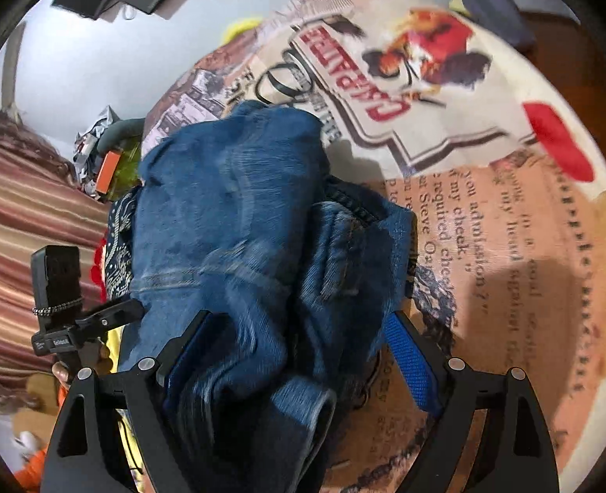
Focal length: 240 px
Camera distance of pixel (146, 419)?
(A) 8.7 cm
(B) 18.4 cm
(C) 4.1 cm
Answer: C
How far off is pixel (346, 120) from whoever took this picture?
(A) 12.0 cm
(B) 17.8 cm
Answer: B
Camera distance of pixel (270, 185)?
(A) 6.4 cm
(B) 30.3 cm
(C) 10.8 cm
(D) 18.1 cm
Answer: C
